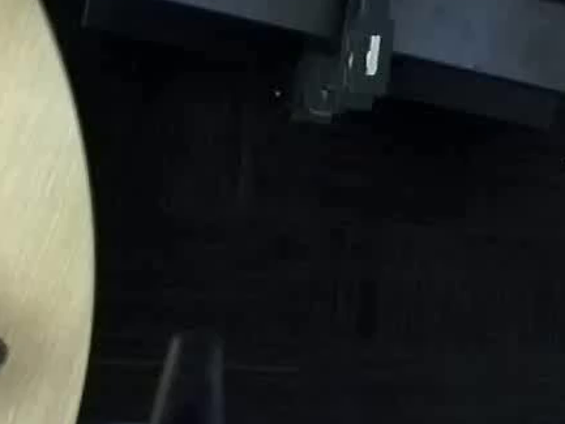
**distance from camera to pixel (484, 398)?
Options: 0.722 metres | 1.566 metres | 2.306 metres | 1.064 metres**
1.566 metres

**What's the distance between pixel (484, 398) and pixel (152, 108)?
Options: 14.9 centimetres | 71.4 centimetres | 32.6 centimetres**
71.4 centimetres

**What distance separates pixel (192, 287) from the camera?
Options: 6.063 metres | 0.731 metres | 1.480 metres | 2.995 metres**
1.480 metres

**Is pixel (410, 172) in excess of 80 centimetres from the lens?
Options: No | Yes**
Yes

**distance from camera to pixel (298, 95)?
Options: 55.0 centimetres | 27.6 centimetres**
55.0 centimetres

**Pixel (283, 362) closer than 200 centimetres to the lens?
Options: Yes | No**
Yes

